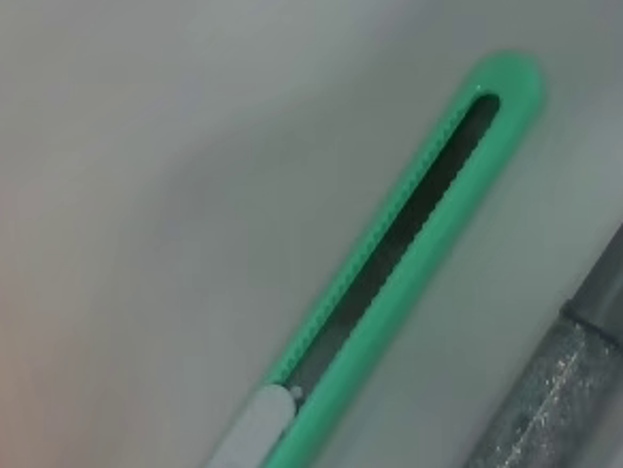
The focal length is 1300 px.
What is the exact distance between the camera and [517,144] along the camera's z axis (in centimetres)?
25.7

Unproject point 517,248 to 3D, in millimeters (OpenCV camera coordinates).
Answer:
(40, 3, 252)

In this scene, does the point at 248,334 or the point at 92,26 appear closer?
the point at 248,334

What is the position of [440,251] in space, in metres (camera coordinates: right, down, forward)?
(0.025, 0.003, 0.253)

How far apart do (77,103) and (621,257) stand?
0.141 meters

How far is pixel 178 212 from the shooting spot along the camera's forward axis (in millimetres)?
287

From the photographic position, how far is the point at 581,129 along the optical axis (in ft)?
0.838

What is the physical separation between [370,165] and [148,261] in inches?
2.14

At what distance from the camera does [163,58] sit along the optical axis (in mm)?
306

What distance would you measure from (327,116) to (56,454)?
3.63 inches

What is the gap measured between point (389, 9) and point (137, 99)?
64mm

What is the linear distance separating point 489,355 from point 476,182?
0.034m

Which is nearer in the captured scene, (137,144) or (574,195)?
(574,195)

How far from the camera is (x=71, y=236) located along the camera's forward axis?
0.297 meters

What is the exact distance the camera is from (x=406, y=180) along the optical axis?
0.258 metres

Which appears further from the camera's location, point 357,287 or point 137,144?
point 137,144

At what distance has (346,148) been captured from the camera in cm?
27.6

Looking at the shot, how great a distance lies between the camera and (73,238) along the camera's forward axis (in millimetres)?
297

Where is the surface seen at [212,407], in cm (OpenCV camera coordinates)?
(-2.0, 3.5, 26.6)

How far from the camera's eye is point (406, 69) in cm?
27.7

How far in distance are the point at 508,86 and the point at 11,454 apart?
0.131m
